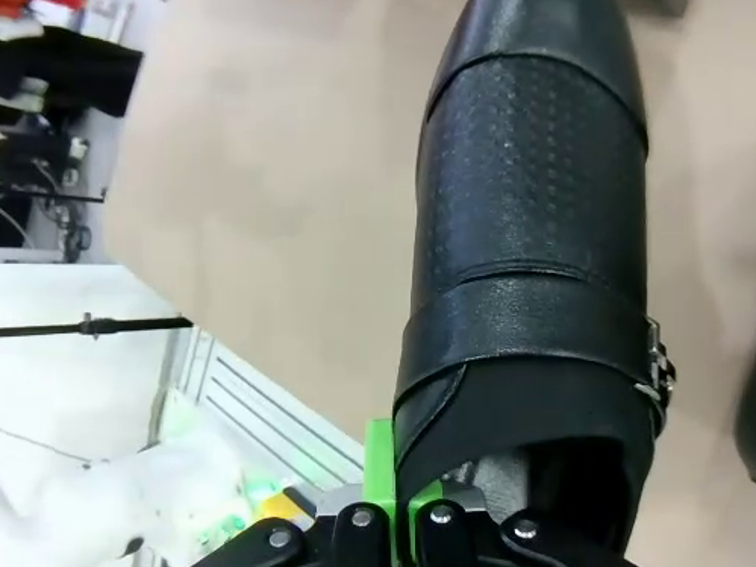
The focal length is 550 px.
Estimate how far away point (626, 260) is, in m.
0.13
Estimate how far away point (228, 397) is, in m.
0.69
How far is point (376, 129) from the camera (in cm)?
39.4
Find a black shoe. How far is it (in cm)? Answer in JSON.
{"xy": [534, 364], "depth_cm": 11.4}
